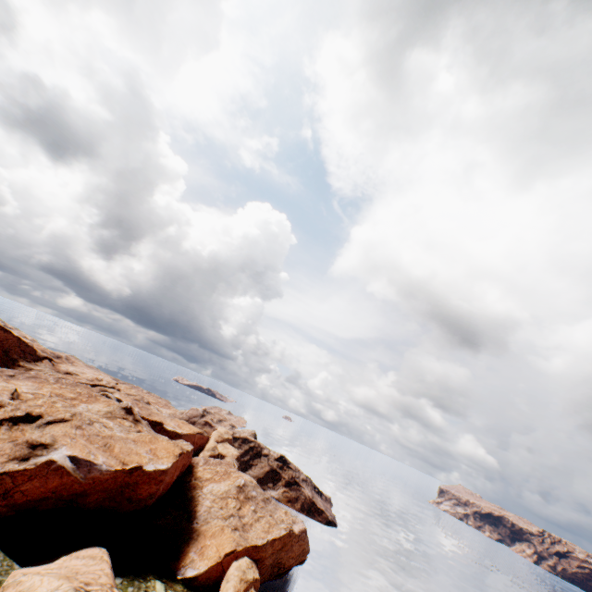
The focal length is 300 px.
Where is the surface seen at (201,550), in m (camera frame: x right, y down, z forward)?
(-12.59, 33.85, 39.31)

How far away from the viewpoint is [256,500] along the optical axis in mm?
53375

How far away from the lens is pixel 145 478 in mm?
38625

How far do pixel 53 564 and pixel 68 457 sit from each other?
29.6ft

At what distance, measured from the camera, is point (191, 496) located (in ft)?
170

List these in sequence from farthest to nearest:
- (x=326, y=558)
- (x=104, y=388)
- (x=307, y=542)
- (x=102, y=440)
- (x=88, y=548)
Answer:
(x=104, y=388)
(x=326, y=558)
(x=307, y=542)
(x=102, y=440)
(x=88, y=548)

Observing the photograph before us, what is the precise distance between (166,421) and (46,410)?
39.0 meters

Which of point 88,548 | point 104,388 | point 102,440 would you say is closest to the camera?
point 88,548

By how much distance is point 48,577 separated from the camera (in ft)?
72.3

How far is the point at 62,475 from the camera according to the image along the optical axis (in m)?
29.3

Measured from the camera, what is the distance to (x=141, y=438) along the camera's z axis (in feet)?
150

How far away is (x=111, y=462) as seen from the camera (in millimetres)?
36281

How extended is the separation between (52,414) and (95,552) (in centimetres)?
1964

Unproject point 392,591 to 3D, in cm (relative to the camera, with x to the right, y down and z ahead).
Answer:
(1893, 5788, 5797)

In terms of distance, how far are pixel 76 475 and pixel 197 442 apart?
47.2m

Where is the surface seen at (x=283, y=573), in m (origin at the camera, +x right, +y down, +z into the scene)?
(-1.99, 44.28, 47.16)

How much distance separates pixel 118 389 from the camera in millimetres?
76875

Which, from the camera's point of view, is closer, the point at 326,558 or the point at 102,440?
the point at 102,440

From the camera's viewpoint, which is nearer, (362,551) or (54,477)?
(54,477)

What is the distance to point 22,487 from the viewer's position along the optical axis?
27.0m

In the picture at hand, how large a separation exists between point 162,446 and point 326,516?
2157 inches

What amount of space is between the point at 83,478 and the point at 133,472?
6467 millimetres

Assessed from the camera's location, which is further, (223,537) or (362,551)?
(362,551)
